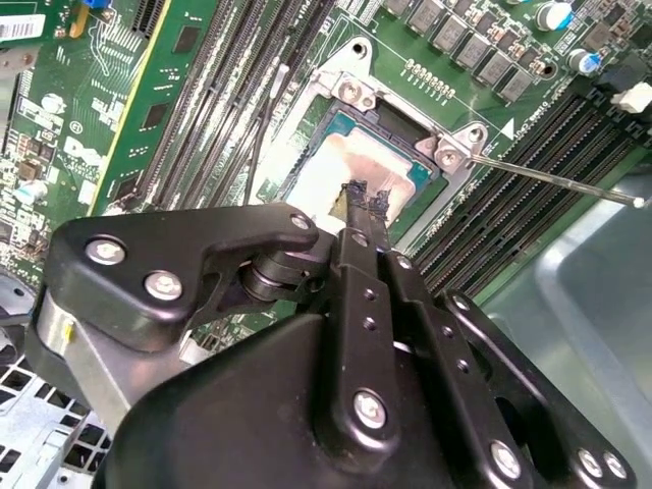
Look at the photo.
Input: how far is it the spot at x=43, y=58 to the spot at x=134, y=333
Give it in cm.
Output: Around 14.5 cm
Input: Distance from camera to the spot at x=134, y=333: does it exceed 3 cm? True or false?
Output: True
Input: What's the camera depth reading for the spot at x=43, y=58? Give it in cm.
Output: Around 15.3 cm
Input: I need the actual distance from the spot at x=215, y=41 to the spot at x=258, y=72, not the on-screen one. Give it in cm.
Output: Around 1.8 cm
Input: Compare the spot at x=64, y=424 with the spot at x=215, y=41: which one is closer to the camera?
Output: The spot at x=215, y=41
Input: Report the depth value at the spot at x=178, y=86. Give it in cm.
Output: Around 14.8 cm
